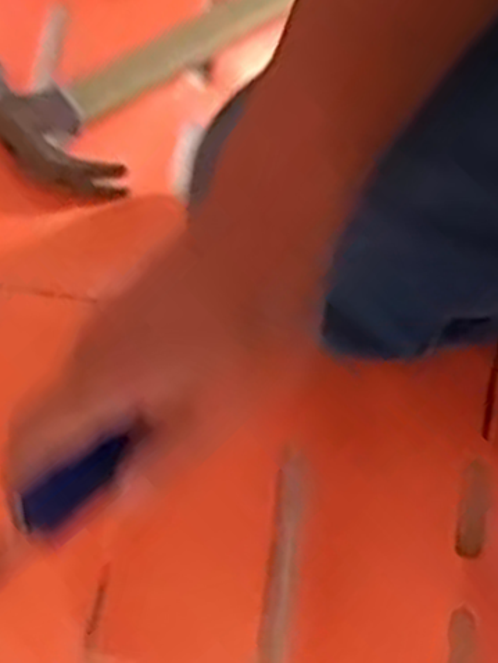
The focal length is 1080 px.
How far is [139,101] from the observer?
713mm

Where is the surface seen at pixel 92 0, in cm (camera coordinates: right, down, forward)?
(-10.7, -21.9, 75.9)

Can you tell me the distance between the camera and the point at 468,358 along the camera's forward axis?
2.067 feet

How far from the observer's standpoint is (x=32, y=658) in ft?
1.828

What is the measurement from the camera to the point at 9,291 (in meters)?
0.641

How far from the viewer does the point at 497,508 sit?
0.600m

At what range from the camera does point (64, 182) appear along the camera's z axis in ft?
2.270

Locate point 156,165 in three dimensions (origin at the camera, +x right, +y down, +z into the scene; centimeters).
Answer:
(-6.0, -10.4, 71.1)

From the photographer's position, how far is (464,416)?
2.064ft

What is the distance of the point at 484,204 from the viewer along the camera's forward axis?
1.622ft

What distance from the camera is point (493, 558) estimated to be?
0.589m
